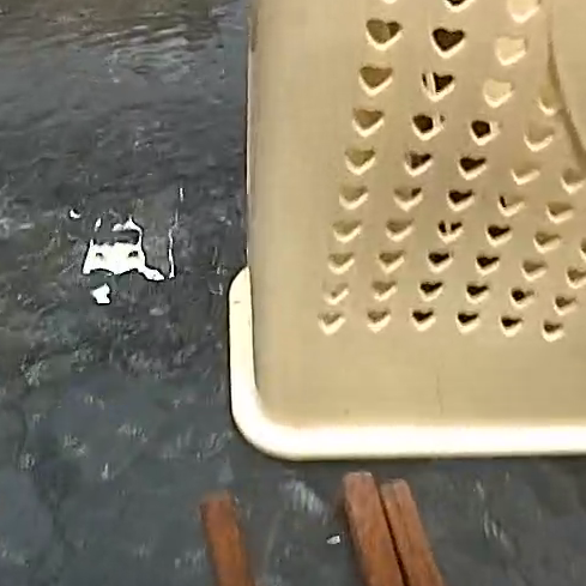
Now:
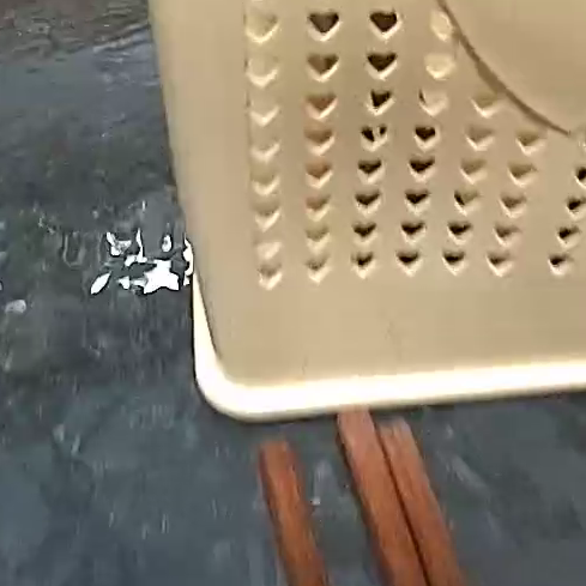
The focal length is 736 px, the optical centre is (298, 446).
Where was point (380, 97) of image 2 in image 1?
[474, 162]
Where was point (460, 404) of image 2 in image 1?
[491, 460]
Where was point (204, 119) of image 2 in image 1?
[298, 161]
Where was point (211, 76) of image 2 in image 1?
[314, 120]
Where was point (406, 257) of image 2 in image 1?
[465, 316]
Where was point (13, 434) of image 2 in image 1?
[37, 450]
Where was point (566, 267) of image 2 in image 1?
out of view
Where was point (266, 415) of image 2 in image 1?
[304, 455]
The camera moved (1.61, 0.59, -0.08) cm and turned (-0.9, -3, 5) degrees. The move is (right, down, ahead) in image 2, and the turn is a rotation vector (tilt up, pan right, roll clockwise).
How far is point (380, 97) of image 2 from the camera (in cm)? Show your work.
Match in image 1: (474, 162)
Lens distortion: too large to triangulate
Depth ≈ 10.6 cm
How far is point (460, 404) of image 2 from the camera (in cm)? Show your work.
Match in image 1: (491, 460)
Lens distortion: small
Without the rotation = (491, 460) rotated by (0.9, 3, -5) degrees = (533, 430)
Disparity in x = 533 − 460 = 73 px
Pixels from centre = 533 − 298 = 235 px
Depth = (focal length × move right − pixels from centre × move ahead) ÷ disparity = (736 × 1.61 − 235 × (-0.08)) ÷ 73 = (1184.96 − (-18.8)) ÷ 73 = 1203.76 ÷ 73 = 16.5 cm
